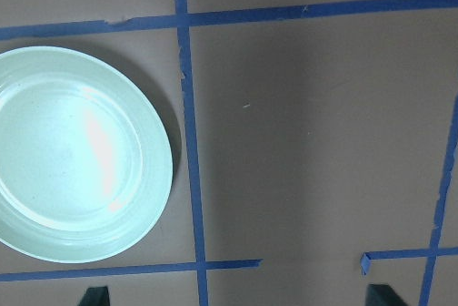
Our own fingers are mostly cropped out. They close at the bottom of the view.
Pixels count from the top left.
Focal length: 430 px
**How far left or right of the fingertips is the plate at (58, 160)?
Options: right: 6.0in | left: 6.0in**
left: 6.0in

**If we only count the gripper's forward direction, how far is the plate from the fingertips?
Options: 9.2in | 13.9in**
9.2in

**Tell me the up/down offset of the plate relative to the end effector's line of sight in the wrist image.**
up: 0.7in

